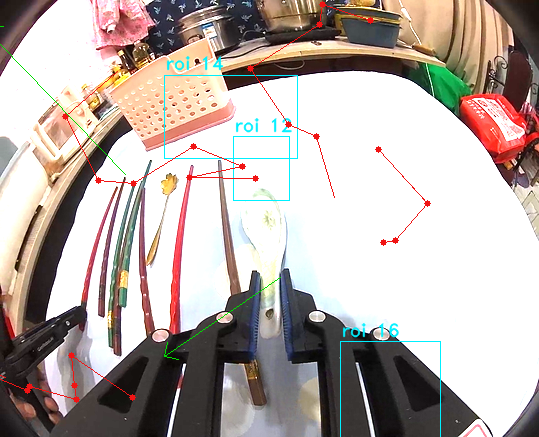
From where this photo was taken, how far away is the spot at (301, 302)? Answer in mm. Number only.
87
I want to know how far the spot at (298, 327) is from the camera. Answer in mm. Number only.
71
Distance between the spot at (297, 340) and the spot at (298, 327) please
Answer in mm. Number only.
6
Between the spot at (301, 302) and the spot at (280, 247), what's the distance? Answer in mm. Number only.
60
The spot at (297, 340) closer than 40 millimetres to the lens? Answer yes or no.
No
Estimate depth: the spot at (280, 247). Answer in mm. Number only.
144
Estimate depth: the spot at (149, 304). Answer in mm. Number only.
154
